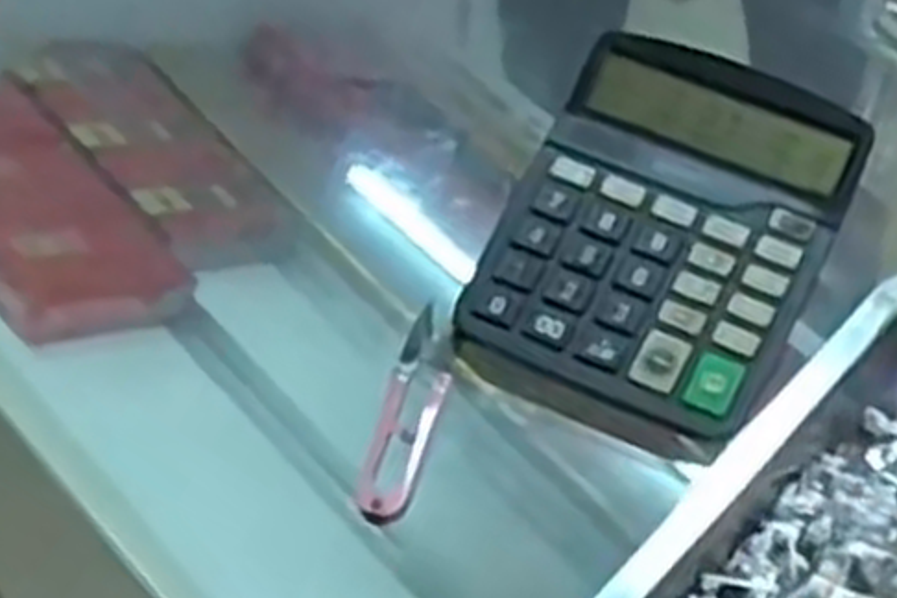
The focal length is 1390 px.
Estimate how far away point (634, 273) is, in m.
0.511
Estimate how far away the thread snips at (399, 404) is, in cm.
51.3
